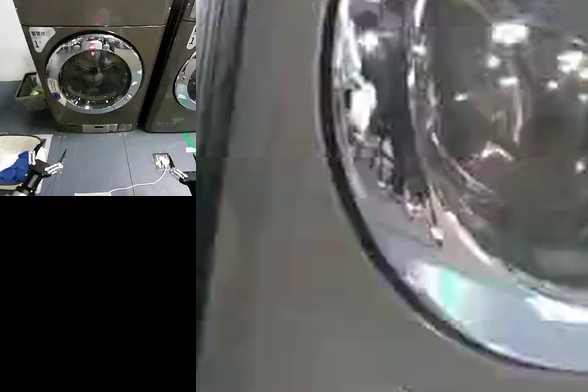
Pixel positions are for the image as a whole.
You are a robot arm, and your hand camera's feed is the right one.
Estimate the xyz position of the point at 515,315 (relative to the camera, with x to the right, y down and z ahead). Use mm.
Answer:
(118, 120, 713)

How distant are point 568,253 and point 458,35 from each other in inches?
9.61

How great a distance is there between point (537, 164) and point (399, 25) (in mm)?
197

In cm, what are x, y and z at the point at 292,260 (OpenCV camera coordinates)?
(-9.5, 6.1, 64.8)

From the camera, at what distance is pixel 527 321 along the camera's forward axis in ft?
2.356

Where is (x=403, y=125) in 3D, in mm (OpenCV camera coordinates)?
(7, -64, 647)

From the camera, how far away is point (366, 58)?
63.5cm

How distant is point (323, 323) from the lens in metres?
0.668

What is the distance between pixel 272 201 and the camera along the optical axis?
0.633 meters

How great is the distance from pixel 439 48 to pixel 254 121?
182 mm

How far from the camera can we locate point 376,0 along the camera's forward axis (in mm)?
630

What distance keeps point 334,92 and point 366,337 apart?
9.56 inches

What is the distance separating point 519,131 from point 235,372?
36.3 cm

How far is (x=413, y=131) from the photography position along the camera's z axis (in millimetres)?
646

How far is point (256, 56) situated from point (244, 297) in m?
0.228

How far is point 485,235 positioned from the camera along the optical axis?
69.8 cm

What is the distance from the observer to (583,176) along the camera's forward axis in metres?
0.738

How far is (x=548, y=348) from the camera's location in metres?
0.723
